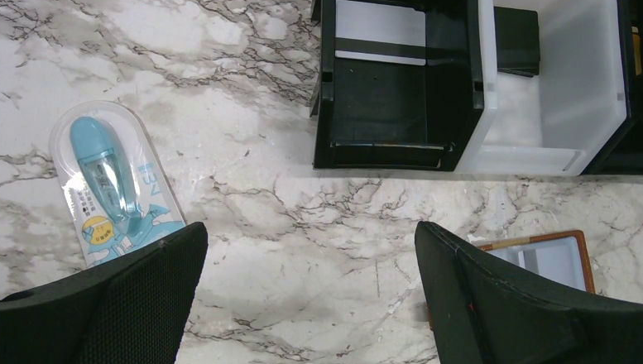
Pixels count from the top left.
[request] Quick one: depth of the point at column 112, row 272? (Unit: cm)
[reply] 9.0 cm.
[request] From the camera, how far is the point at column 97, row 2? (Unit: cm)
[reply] 30.8 cm.
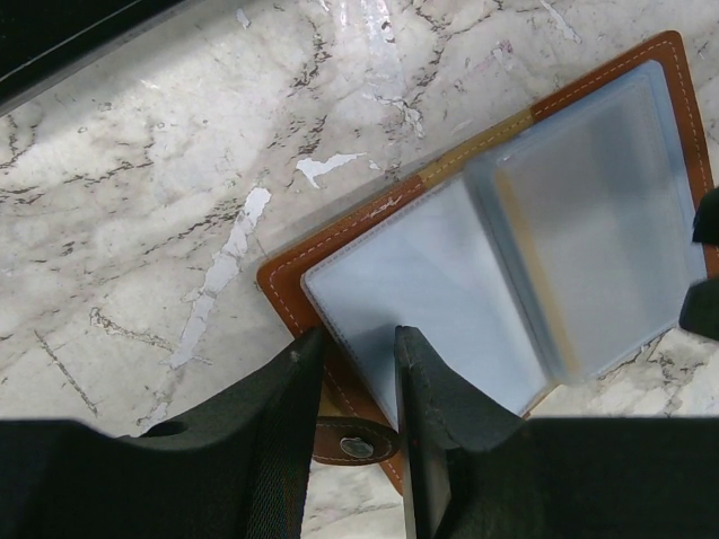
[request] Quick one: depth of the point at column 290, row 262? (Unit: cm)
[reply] 15.0 cm.
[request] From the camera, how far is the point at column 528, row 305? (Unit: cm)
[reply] 16.7 cm.
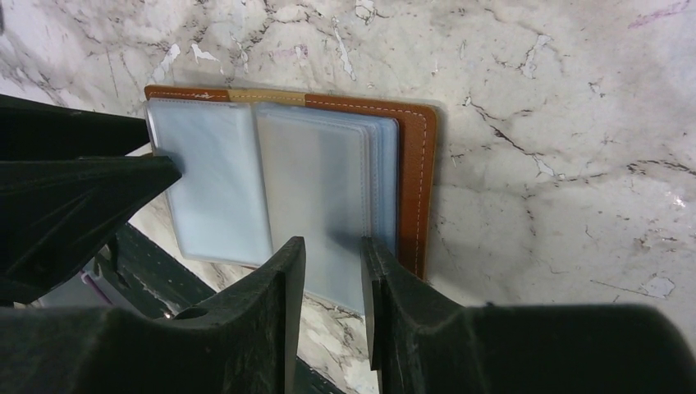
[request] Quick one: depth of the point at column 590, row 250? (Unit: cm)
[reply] 11.4 cm.
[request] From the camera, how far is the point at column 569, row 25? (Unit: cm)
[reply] 9.5 cm.
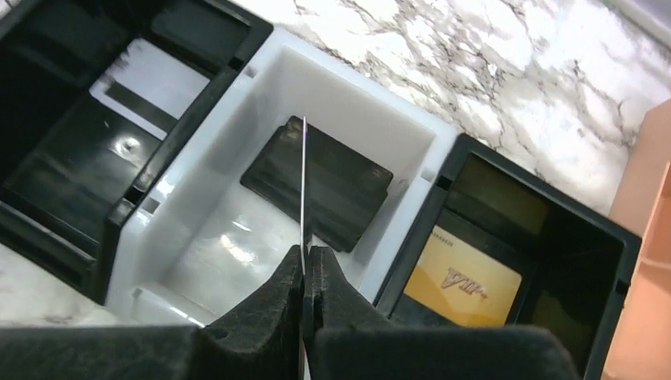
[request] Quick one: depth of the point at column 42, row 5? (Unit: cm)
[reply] 22.2 cm.
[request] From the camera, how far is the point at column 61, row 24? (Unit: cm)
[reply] 23.9 cm.
